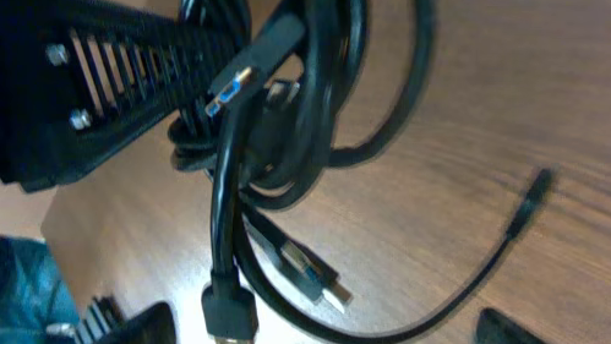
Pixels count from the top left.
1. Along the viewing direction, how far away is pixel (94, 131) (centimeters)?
About 14 centimeters from the camera.
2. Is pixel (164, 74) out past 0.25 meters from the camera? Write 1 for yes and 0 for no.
0
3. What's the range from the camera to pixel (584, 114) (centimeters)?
It's about 24 centimeters away.
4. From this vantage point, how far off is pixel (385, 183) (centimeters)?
That's 32 centimeters.
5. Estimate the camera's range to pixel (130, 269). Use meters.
Somewhere near 0.54 meters.
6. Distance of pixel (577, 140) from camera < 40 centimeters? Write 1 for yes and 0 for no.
1
